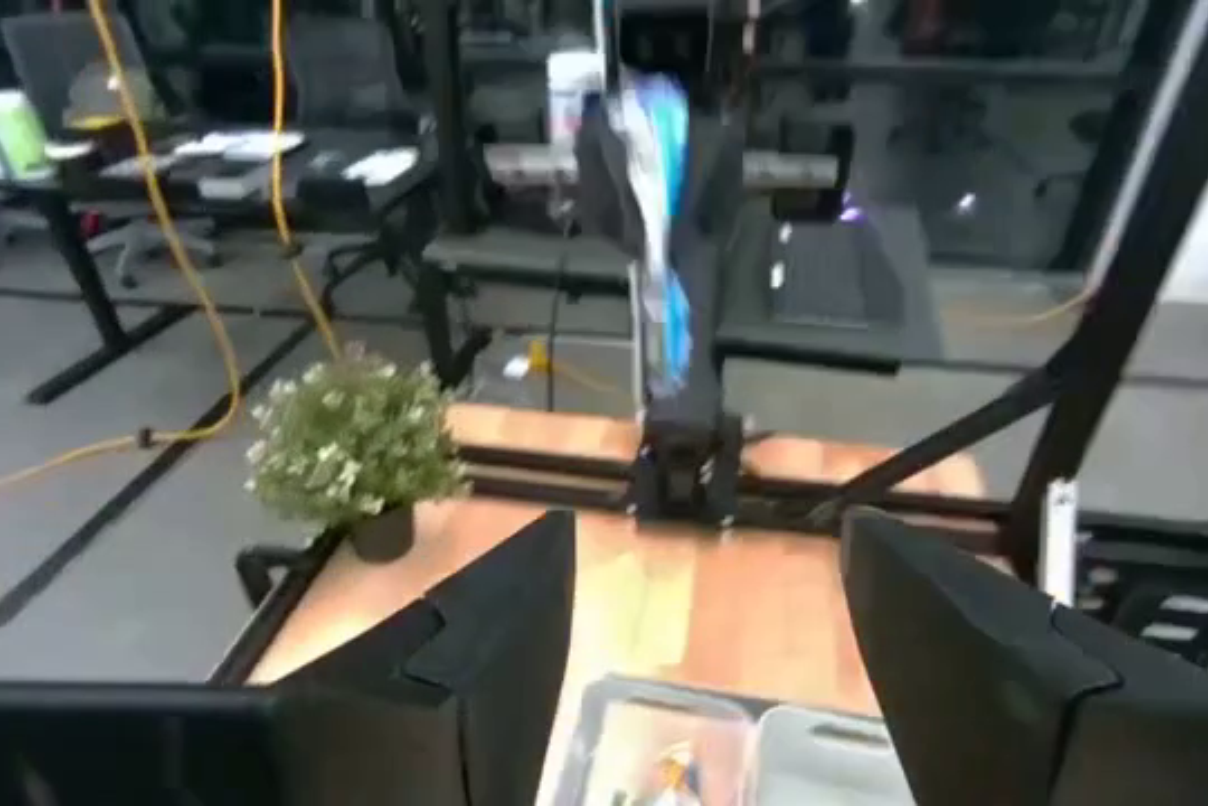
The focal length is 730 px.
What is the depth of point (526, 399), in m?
2.568
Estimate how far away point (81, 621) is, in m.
1.813
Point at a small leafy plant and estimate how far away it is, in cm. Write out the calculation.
Location: (352, 457)
Opposite edges: (249, 466), (447, 407)
Size in the image = √((447 − 249)² + (466 − 407)²) = 207 px
True size ≈ 19.3 cm
Distance = focal length × true size ÷ size in the image = 730 × 19.3 ÷ 207 = 68.1 cm
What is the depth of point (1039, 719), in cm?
6.2
